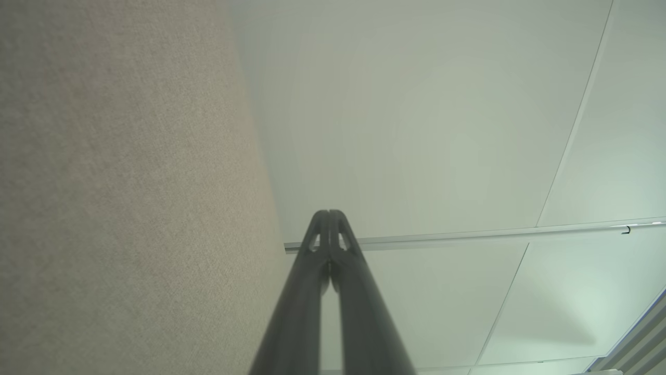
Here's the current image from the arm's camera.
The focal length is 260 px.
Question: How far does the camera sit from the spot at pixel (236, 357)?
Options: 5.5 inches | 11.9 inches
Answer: 11.9 inches

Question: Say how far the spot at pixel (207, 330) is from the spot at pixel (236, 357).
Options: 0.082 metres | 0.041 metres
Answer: 0.082 metres

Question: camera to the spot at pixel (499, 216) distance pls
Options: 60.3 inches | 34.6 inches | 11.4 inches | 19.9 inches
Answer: 34.6 inches

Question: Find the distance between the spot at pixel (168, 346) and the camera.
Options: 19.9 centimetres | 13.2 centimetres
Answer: 19.9 centimetres

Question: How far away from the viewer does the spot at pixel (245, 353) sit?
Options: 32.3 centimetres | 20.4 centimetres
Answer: 32.3 centimetres

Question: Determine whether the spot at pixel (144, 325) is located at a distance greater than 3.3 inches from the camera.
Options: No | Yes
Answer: Yes

